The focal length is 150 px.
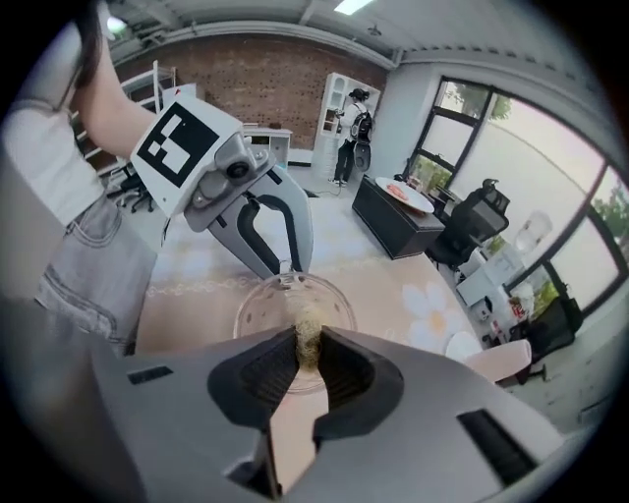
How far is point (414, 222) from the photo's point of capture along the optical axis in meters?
0.24

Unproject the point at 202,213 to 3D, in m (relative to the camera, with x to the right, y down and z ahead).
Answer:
(-0.093, -0.035, 0.110)

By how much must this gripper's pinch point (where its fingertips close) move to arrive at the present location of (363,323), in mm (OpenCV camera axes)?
(85, 50, 95)

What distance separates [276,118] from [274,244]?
300.9 cm

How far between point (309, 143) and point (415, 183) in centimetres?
213.1

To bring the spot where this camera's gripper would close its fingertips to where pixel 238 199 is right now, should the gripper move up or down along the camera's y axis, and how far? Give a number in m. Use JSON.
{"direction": "up", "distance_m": 0.099}

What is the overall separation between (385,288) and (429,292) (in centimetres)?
12.0

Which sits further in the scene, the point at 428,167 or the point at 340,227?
the point at 428,167

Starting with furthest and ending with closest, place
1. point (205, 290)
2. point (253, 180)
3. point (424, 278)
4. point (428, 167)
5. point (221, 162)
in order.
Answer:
point (428, 167), point (424, 278), point (205, 290), point (253, 180), point (221, 162)

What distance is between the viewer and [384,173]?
100.21 inches

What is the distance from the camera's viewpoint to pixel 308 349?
0.10 metres

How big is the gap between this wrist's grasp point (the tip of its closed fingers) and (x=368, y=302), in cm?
16.0

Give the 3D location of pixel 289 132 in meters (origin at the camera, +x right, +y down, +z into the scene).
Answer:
(-0.355, -2.072, 2.084)

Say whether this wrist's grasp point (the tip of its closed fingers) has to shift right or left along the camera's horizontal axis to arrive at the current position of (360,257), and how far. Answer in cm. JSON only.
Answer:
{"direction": "right", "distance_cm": 10.7}

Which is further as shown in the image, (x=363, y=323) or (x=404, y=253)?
(x=404, y=253)

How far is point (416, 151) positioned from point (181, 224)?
3.32 meters

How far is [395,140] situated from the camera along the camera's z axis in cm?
209.0

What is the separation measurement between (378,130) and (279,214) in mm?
3431

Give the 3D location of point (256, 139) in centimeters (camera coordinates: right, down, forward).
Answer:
(-92.5, -194.7, 207.5)

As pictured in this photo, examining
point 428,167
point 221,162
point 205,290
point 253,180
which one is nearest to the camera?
point 221,162

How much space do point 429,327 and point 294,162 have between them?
3314 millimetres

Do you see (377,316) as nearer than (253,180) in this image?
No

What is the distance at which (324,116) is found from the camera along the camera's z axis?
2.07m

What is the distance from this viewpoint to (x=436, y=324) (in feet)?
0.70

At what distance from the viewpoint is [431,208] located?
0.27 meters

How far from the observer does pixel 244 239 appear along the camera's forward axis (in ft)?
0.40

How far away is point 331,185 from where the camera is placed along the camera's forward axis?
256.4cm
